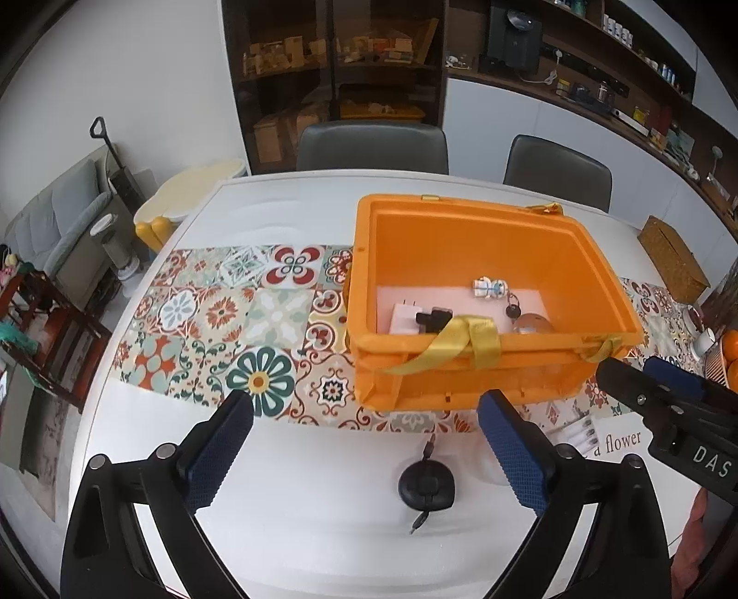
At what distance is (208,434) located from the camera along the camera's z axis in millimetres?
76

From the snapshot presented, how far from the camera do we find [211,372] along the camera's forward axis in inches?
12.87

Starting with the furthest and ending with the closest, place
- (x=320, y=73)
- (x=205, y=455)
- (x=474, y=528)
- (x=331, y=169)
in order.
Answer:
1. (x=320, y=73)
2. (x=331, y=169)
3. (x=474, y=528)
4. (x=205, y=455)

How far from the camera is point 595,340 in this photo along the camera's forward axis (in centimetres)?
17.8

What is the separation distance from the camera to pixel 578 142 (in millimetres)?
787

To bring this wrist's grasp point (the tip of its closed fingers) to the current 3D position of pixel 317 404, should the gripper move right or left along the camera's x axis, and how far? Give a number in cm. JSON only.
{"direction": "left", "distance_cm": 5.4}

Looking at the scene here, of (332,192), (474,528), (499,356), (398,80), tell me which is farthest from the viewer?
(398,80)

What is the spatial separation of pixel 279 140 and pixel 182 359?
3.807 ft

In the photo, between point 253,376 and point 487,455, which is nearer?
point 487,455

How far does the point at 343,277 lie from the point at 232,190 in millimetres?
446

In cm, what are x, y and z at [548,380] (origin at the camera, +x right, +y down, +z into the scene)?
(21.2, 7.8, 27.4)

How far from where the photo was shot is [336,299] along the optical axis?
0.395 metres

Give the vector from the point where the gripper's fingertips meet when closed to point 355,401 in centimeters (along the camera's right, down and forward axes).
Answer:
(-1.1, 6.4, 17.8)

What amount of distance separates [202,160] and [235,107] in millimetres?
657

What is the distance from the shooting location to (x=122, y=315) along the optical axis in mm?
380

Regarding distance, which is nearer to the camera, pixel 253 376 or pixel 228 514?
pixel 228 514

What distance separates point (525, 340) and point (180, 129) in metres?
1.907

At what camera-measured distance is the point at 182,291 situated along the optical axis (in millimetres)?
413

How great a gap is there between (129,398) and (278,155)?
1228mm

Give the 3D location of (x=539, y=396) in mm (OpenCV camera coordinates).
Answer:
(209, 100, 284)

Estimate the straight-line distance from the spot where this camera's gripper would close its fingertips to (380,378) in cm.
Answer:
12.9

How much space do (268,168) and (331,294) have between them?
3.678 feet

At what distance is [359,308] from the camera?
0.665 ft

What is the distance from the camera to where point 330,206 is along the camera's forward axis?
53.9 centimetres

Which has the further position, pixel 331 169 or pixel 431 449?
pixel 331 169

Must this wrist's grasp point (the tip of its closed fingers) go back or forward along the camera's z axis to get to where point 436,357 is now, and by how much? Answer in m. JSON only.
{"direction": "forward", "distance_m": 0.052}

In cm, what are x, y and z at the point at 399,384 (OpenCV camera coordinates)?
(2.8, 6.0, 23.3)
